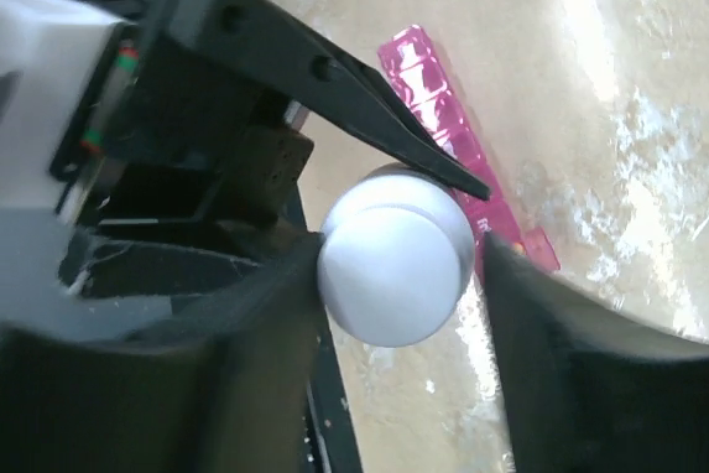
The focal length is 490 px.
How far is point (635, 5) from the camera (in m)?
0.328
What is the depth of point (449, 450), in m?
0.350
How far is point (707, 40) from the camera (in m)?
0.311
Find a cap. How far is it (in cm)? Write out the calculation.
Pixel: (394, 275)
Opposite edges: (354, 337), (432, 181)
Span in pixels = √((432 - 354)² + (337 - 181)²) = 174 px
Physical span ≈ 4.9 cm
Distance from the camera = focal length · physical span / span in pixels = 490 · 4.9 / 174 = 13.8 cm
